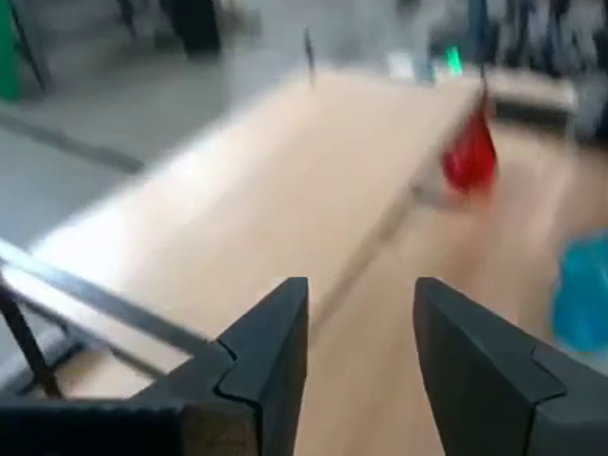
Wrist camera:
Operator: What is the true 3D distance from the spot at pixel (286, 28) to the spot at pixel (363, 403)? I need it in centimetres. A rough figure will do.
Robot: about 353 centimetres
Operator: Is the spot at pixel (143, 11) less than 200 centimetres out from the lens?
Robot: no
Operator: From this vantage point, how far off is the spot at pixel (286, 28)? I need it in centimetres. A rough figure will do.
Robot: about 356 centimetres
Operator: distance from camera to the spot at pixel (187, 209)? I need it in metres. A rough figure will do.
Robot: about 0.36 metres
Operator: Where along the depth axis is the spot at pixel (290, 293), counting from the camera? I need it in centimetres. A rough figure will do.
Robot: about 10 centimetres
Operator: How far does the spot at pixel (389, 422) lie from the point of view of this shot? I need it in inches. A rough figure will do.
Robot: about 15 inches
